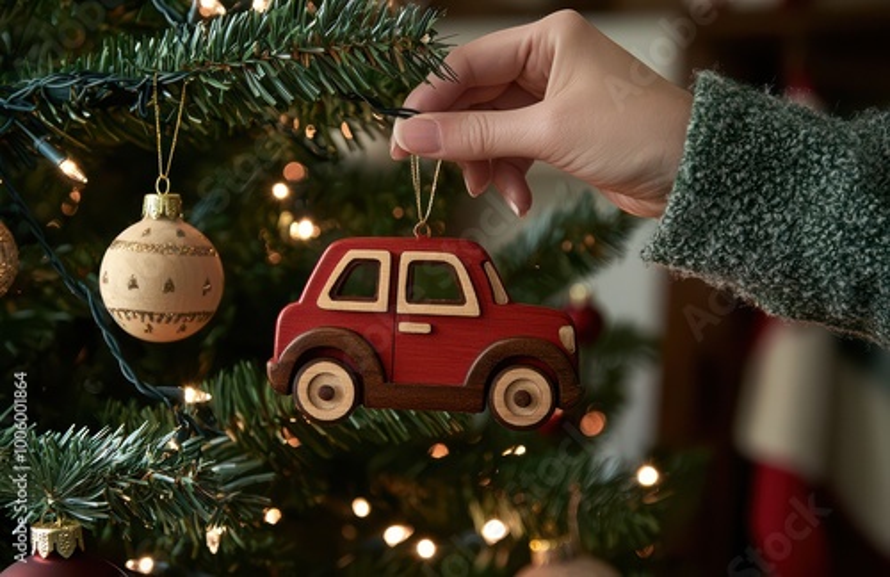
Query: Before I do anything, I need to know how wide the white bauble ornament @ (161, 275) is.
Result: Approx. 2.4 inches
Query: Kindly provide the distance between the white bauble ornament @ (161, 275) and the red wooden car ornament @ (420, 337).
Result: Approx. 4.5 inches
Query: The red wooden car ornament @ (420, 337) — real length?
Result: Approx. 5.1 inches
